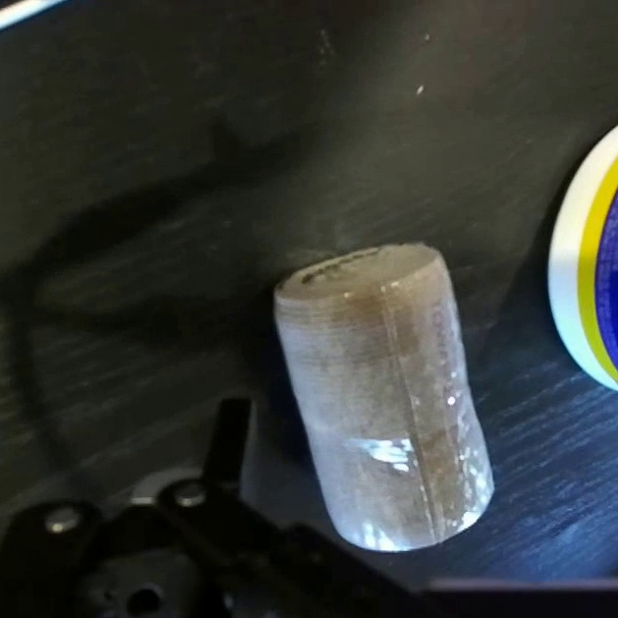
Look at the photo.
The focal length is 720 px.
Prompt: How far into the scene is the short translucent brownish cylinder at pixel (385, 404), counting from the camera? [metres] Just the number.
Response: 0.191

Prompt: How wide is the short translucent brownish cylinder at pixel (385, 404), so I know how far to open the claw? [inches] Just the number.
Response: 1.9

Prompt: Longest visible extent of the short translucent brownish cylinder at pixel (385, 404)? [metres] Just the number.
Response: 0.087

